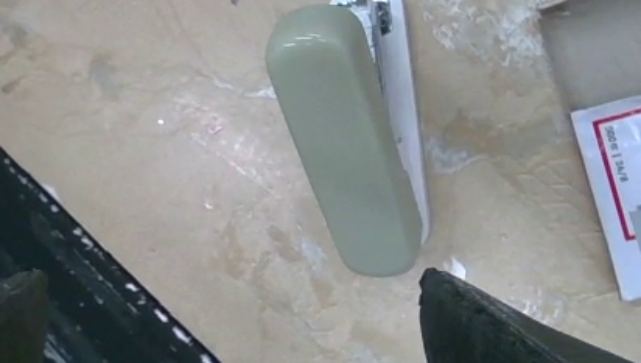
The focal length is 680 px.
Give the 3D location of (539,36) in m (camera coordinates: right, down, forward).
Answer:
(0.078, -0.052, 0.257)

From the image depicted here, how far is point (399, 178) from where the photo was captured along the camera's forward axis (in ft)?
0.74

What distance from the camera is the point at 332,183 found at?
224mm

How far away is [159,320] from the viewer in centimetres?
31.9

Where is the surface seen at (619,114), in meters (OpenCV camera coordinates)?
(0.099, -0.022, 0.241)

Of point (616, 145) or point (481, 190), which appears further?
point (481, 190)

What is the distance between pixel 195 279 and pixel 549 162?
0.16 m

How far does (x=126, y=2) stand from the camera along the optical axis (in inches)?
12.09

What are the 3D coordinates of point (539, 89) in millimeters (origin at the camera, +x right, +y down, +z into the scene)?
(78, -33, 259)

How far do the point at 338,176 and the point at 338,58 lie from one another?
1.71 inches

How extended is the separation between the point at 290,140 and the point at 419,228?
7.4cm

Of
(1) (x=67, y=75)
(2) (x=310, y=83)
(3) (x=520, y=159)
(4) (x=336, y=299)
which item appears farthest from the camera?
(1) (x=67, y=75)

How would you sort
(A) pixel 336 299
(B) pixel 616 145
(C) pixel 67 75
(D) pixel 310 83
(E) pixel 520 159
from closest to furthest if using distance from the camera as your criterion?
(D) pixel 310 83
(B) pixel 616 145
(E) pixel 520 159
(A) pixel 336 299
(C) pixel 67 75

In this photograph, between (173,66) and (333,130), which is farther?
(173,66)

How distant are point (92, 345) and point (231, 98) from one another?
0.15m

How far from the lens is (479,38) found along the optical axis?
0.26 m

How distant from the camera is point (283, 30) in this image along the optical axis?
197 mm

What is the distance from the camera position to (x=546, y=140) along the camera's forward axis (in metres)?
0.26

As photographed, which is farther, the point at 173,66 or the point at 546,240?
the point at 173,66

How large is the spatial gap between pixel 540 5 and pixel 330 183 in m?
0.10

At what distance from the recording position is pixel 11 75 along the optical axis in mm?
333

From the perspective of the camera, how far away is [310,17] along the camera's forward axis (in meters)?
0.20

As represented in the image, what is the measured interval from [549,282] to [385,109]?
0.10 m
